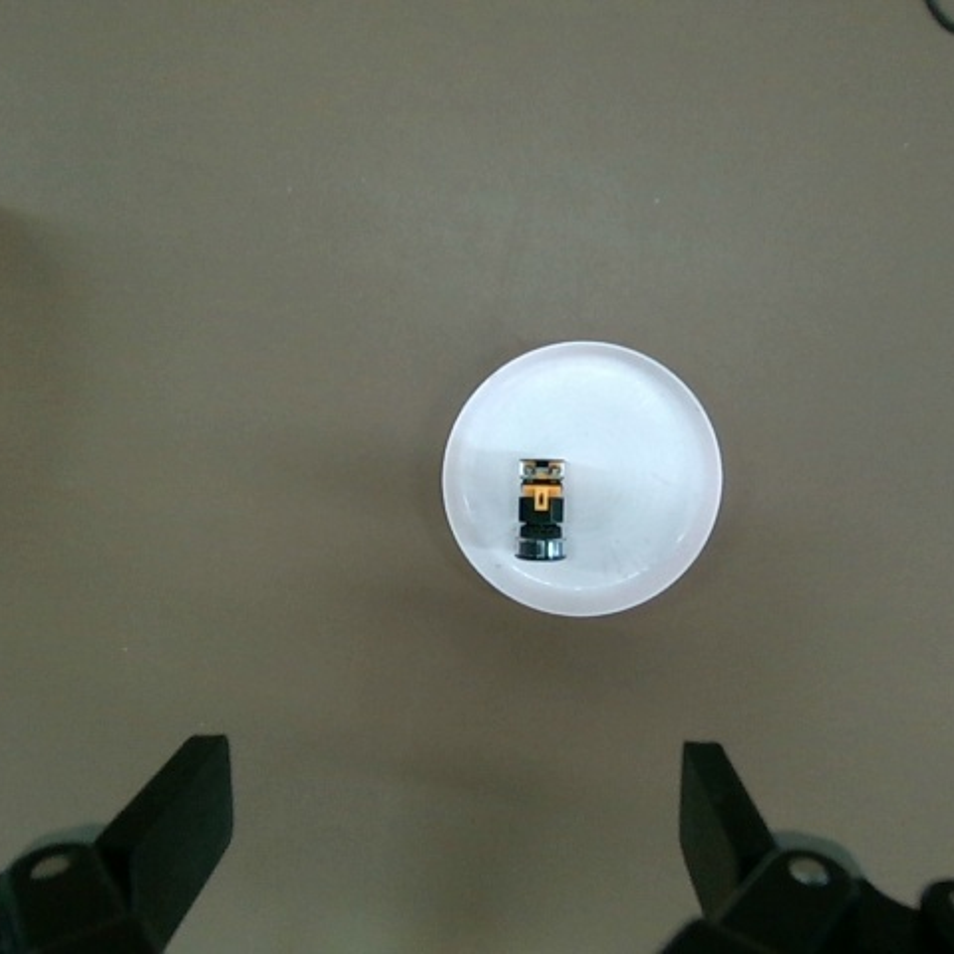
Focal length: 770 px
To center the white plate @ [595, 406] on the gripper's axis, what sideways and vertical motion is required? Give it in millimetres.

right by 69 / up by 68

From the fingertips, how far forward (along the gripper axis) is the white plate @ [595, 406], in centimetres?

36.4

